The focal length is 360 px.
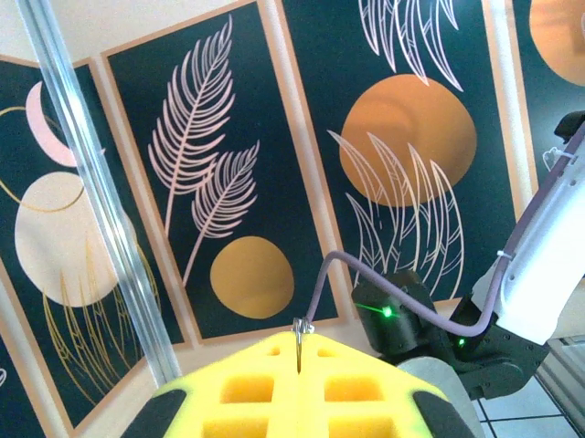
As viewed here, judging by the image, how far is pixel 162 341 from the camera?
801mm

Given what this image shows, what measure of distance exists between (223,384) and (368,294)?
289 millimetres

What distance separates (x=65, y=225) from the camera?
654 mm

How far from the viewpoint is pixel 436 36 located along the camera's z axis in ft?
1.934

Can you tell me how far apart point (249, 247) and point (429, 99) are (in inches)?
16.91

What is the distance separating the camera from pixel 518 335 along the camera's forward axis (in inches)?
12.42

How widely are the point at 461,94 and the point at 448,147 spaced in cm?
8.9

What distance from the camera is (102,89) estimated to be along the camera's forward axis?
70.4 cm

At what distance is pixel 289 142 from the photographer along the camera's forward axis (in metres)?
0.669

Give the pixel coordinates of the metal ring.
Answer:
(301, 327)

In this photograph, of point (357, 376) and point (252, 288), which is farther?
point (252, 288)

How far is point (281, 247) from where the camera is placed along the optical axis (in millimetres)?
720

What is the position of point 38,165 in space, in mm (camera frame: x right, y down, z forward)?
(-439, -97, 624)

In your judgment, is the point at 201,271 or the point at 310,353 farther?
the point at 201,271

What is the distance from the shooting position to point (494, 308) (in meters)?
0.325

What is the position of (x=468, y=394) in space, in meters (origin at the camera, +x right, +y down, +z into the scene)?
(0.158, 0.155, 0.318)

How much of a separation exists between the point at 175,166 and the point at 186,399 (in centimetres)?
70.2

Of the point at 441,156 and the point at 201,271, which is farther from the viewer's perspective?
the point at 201,271
